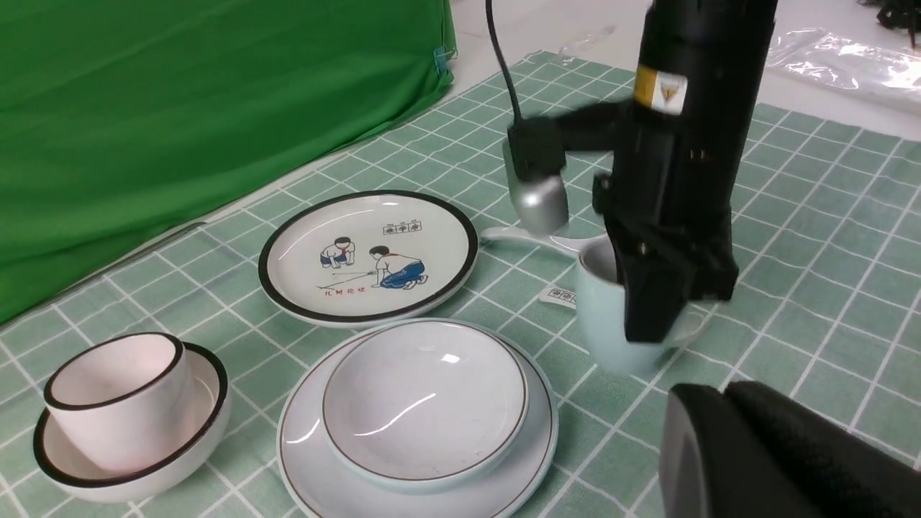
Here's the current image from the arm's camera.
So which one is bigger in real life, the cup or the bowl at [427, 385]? The bowl.
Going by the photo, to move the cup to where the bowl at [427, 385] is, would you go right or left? Right.
